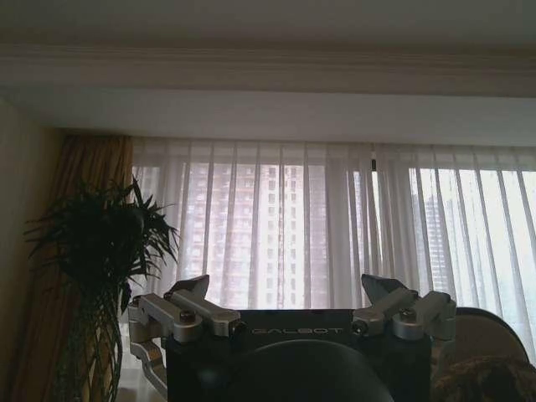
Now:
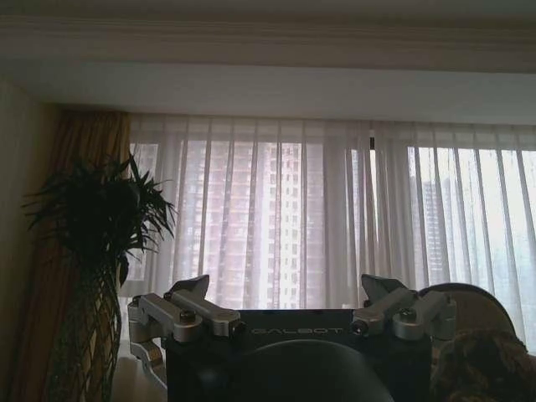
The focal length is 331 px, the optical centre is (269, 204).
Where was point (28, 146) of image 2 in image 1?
[30, 171]
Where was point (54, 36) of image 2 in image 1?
[60, 64]
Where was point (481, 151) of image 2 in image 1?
[481, 172]
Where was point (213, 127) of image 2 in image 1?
[216, 150]
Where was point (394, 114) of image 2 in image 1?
[395, 136]
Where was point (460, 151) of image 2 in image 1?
[461, 172]
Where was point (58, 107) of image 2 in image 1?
[61, 132]
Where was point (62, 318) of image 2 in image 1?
[60, 347]
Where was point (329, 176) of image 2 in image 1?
[332, 198]
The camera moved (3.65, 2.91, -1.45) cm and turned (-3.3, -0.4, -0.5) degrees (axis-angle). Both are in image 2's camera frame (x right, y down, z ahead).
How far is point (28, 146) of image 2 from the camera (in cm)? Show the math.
In image 1: (30, 171)
Lens distortion: small
With the camera's turn undone = (30, 171) rotated by (3.3, 0.4, 0.5) degrees = (32, 150)
Disparity in x = 32 - 28 = 4 px, too small to triangulate
Depth: about 216.6 cm
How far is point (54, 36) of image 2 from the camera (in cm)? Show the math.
In image 1: (60, 64)
Lens distortion: small
With the camera's turn undone = (60, 64) rotated by (3.3, 0.4, 0.5) degrees = (59, 40)
Disparity in x = 59 - 54 = 5 px, too small to triangulate
Depth: about 178.7 cm
